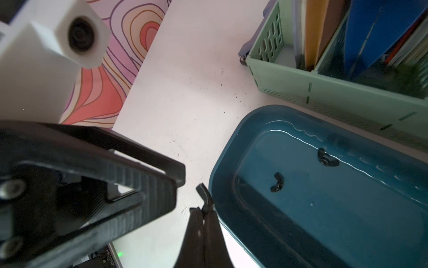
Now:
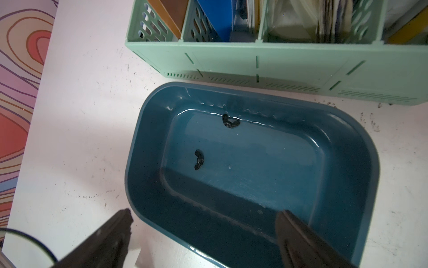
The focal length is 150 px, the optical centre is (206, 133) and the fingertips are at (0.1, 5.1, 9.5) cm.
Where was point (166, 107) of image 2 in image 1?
[261, 123]
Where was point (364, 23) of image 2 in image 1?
out of view
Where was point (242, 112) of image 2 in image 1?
[347, 155]
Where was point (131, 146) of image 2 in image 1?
[223, 152]
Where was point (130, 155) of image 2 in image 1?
[221, 159]
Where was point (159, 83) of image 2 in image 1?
[253, 97]
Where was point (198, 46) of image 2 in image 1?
[334, 82]
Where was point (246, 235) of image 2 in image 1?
out of view
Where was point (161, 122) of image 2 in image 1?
[250, 134]
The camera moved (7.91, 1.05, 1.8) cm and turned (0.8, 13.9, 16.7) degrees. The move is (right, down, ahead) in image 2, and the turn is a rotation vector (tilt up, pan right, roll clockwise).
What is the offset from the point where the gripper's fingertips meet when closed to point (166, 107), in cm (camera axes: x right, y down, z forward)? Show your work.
In image 1: (261, 123)
Lens distortion: small
With the camera's turn undone = (261, 123) rotated by (-0.8, -13.9, -16.7) degrees = (218, 116)
Shift in x = 218 - 166 = 52 px
Pixels from centre = 218 - 206 = 12 px
Depth = (focal length * move right - pixels from centre * move ahead) / shift = (150 * 7.91 - 12 * 1.8) / 52 = (1186.5 - 21.6) / 52 = 1164.9 / 52 = 22.4 cm
Right of the camera ≈ -6.0 cm
Down from the camera ≈ -3.7 cm
Offset = (right, down, depth) - fingertips = (-6.0, -3.7, 22.4) - (0.1, 5.1, 9.5) = (-6.1, -8.8, 12.9) cm
Between the fingers? no
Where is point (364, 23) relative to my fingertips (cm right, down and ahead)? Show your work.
In image 1: out of view, so can't triangulate
Depth by eye ≈ 12.3 cm
Right of the camera ≈ 13.0 cm
Down from the camera ≈ -8.4 cm
Offset = (right, down, depth) - fingertips = (13.0, -8.4, 12.3) - (0.1, 5.1, 9.5) = (12.9, -13.5, 2.8) cm
Between the fingers? no
